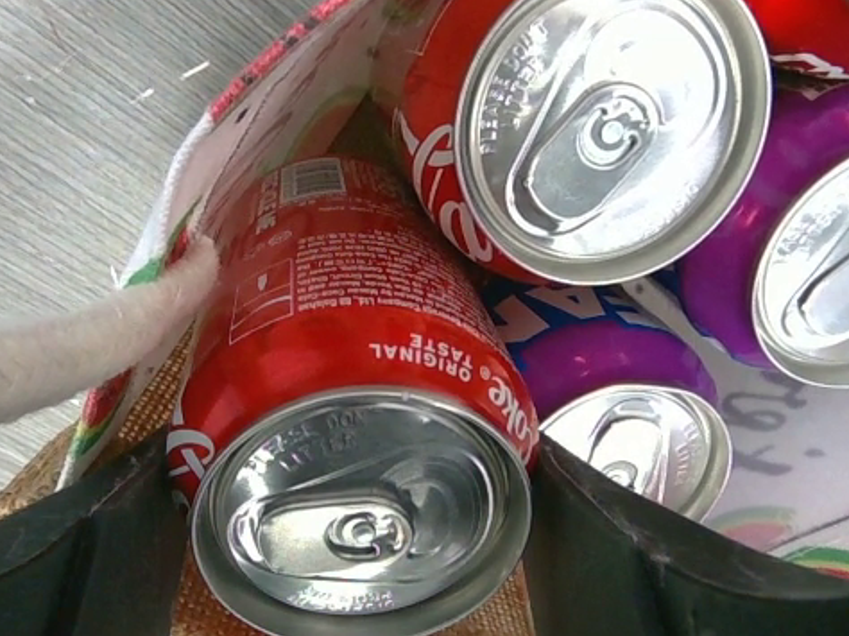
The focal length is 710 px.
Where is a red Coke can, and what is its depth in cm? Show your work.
Location: (574, 88)
Edge pixels: (410, 176), (758, 34)
Apparent size = sqrt((758 - 410)^2 + (176 - 34)^2) = 376 px
True size: about 6.4 cm
Depth = focal length * true size / apparent size = 710 * 6.4 / 376 = 12.1 cm
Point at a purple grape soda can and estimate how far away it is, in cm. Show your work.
Location: (815, 282)
Edge pixels: (800, 90), (800, 378)
Apparent size = 378 - 90 = 288 px
True size: about 5.9 cm
Depth = focal length * true size / apparent size = 710 * 5.9 / 288 = 14.5 cm
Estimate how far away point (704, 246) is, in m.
0.14
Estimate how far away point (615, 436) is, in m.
0.15
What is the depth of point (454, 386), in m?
0.11
